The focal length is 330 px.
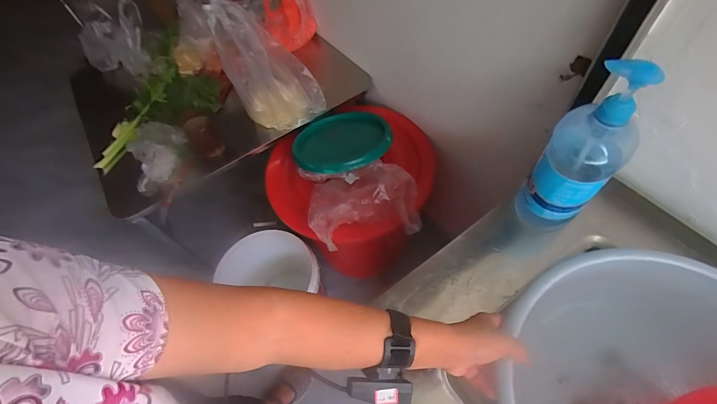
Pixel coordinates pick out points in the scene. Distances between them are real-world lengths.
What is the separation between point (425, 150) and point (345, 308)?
0.748 m

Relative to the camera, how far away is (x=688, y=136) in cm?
47.1

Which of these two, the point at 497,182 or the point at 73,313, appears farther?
the point at 497,182

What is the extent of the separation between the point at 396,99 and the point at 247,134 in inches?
19.87

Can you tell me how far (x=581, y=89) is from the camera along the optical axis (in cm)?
50.0

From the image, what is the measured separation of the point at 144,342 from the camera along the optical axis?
220 millimetres

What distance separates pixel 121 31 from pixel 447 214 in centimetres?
134.5

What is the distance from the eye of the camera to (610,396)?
463mm

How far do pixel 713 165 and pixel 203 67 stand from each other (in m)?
1.360

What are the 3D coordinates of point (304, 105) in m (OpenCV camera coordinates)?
(-0.160, -0.284, 0.979)

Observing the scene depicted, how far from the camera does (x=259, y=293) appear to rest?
12.36 inches

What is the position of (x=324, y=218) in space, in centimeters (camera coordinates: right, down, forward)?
(-8.4, 4.2, 82.7)

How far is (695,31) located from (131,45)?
4.962 ft

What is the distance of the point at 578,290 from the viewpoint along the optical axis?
0.502 m

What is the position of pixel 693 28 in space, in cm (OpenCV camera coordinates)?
(40.4, -20.9, 40.0)

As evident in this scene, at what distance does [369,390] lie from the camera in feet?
1.168

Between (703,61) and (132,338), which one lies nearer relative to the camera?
(132,338)

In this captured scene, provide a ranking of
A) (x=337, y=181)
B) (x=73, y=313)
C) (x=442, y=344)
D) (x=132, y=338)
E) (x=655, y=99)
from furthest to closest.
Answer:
(x=337, y=181)
(x=655, y=99)
(x=442, y=344)
(x=132, y=338)
(x=73, y=313)

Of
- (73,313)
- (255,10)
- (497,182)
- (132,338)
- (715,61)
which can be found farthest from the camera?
(255,10)

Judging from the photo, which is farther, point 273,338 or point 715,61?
point 715,61

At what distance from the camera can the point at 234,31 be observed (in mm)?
754

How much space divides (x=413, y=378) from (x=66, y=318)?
400 mm

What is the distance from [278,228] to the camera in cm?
105.8
